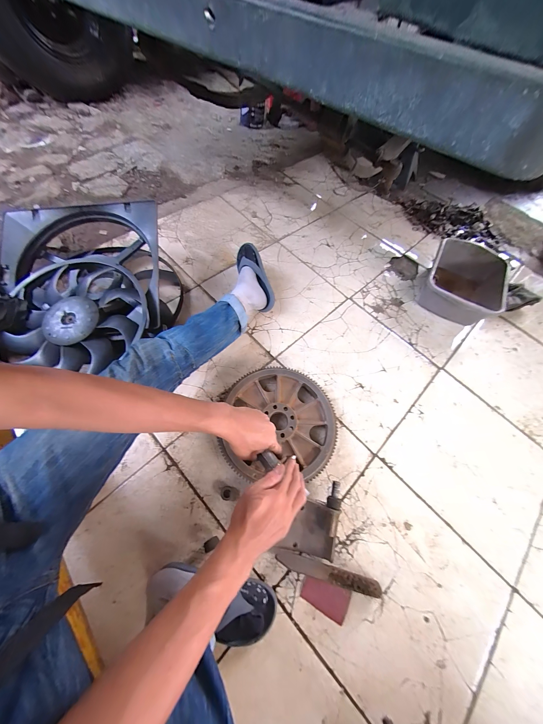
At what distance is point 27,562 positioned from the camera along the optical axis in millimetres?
295

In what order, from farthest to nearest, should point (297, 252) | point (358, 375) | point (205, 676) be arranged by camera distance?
point (297, 252) → point (358, 375) → point (205, 676)

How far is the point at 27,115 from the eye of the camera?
46.42 inches

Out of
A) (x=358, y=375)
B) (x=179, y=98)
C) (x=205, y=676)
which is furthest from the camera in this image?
(x=179, y=98)

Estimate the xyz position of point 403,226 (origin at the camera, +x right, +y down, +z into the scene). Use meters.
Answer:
(0.625, -0.641, 1.119)

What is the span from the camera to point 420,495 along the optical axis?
0.629 m

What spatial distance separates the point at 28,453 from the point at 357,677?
731 mm

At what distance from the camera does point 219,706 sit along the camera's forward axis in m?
0.281

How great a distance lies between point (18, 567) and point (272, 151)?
1722 mm

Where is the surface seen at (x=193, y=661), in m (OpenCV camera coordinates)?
(-0.076, 0.292, 0.231)

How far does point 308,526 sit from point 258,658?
24.7 cm

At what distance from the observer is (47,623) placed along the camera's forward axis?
0.283 metres

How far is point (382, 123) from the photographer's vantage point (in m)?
0.436

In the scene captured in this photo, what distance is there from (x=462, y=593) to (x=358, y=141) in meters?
1.117

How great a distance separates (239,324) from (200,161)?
100.2 cm

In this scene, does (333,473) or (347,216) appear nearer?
(333,473)

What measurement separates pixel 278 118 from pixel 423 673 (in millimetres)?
2331

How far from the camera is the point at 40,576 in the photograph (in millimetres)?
299

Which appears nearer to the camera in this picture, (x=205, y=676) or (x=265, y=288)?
(x=205, y=676)

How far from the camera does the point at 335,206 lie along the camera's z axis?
119.2 cm

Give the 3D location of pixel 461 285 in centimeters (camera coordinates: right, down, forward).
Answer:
(79.6, -32.2, 98.9)

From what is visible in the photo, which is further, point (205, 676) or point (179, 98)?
point (179, 98)

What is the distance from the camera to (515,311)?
92.4cm
